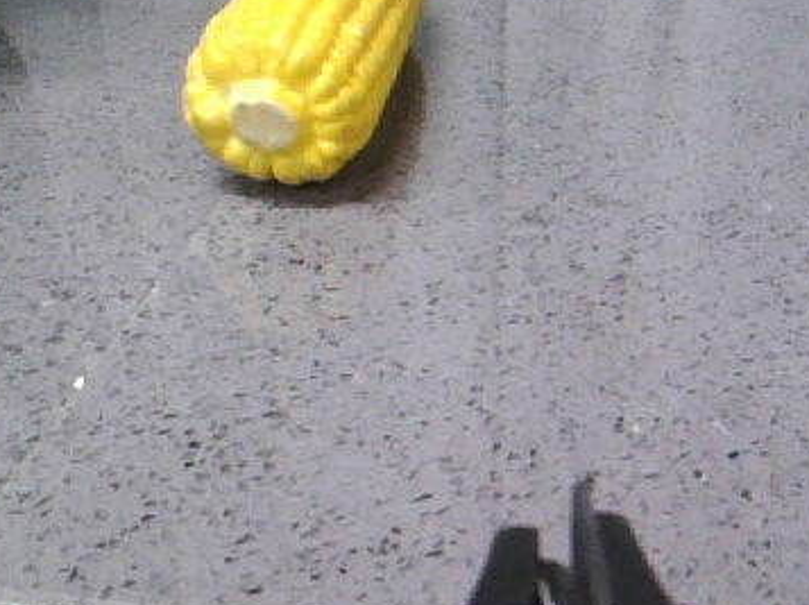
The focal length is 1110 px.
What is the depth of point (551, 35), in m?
0.422
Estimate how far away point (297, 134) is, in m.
0.285
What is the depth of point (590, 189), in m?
0.316
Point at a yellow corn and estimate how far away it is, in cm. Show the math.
Location: (295, 62)
Endpoints: (231, 0), (391, 86)
Size in the image = √((391 − 231)² + (86 − 0)²) = 182 px
Real size ≈ 4.8 cm
Distance from the camera = focal length × real size ÷ size in the image = 1110 × 4.8 ÷ 182 = 29.3 cm
